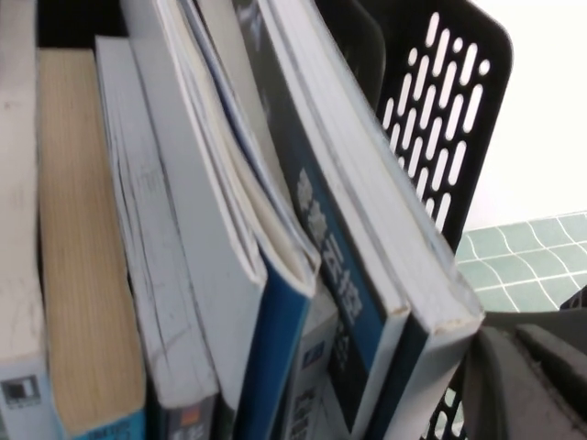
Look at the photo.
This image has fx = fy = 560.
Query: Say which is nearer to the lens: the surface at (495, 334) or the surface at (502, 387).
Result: The surface at (502, 387).
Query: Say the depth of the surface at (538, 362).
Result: 98mm.
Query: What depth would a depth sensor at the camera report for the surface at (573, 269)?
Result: 673mm.
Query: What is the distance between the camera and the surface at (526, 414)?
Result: 80mm.
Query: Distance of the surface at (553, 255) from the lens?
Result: 685mm.
